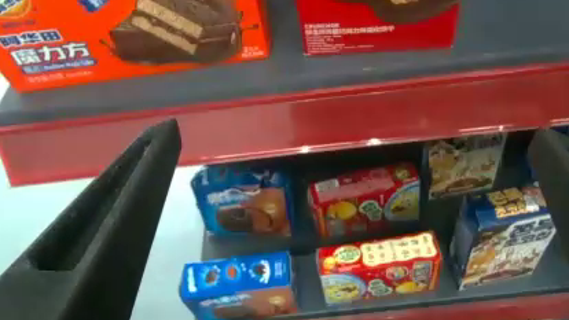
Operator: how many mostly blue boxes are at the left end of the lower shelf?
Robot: There are two mostly blue boxes there.
Operator: Which one's nearer, point column 396, row 100 or point column 517, row 199?
Robot: Point column 396, row 100
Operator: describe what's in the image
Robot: A gripper's dark fingers are in front of a red-edged shelf unit holding colorful boxed snacks on two levels.
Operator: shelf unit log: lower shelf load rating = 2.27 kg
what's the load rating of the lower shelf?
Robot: The lower shelf is rated for 2.27 kg.
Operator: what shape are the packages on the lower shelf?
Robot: Rectangular boxes
Operator: How far apart, point to point, are point column 190, row 150 and the shelf at column 333, row 118?
Robot: 0.094 m
Operator: camera to point column 404, row 32 distance pls
Robot: 0.274 m
